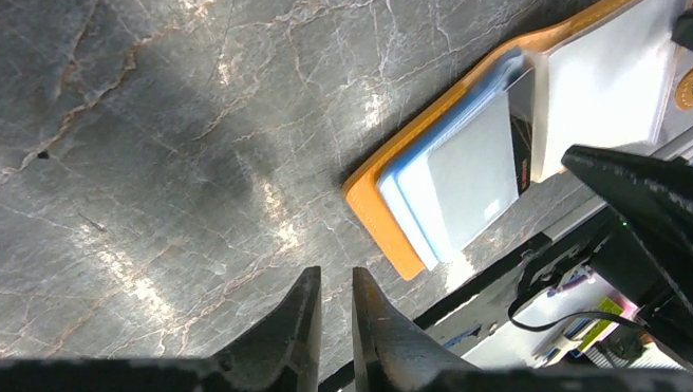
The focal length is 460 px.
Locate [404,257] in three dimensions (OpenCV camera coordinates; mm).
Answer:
(26, 28, 210)

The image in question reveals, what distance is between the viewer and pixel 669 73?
0.659 feet

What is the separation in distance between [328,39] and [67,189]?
0.247ft

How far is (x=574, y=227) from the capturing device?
0.370 meters

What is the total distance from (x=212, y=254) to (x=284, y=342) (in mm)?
75

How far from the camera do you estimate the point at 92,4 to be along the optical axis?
0.088 m

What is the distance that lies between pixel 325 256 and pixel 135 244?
0.263 ft

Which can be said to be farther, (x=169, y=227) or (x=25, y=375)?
(x=169, y=227)

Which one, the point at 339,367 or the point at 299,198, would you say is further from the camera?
the point at 339,367

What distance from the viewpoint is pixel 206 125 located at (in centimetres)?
11.9

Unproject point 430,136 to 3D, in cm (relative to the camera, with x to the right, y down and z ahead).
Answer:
(2.9, -2.1, 16.3)

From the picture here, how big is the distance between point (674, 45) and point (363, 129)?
0.453 ft

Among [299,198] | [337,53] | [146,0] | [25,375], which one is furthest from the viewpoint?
[299,198]

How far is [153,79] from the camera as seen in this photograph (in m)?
0.104

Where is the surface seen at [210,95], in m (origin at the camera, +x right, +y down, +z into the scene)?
(-0.034, -0.025, 0.114)

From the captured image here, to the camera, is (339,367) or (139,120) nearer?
(139,120)

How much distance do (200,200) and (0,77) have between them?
0.057 metres

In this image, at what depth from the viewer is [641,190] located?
0.485 ft

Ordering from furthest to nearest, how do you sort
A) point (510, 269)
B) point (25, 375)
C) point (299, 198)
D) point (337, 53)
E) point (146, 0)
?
point (510, 269) > point (299, 198) > point (337, 53) > point (146, 0) > point (25, 375)

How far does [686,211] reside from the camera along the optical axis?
138mm

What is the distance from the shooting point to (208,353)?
187mm

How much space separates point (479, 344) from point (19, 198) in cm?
41.5

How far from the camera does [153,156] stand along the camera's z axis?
11.6cm
